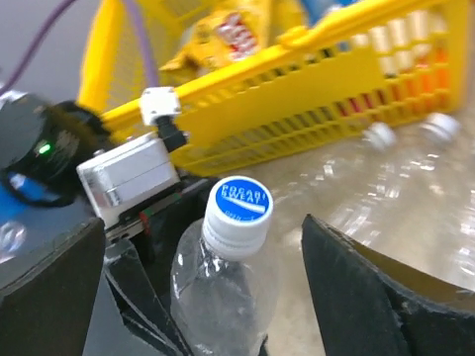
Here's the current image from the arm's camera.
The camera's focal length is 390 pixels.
If an ultrasonic sensor beside the lens pinged both, which echo would return last: the white cap at 236,223 or the bottle cap at 442,126?
Answer: the bottle cap
Where would the bottle cap at 442,126 land, bottom or top, once the image is given a quarter-turn counterclockwise?
Answer: top
If the white cap at 236,223 were spun around to face directly toward the bottle cap at 442,126, which side of the picture would it be facing, left or right?
Answer: right
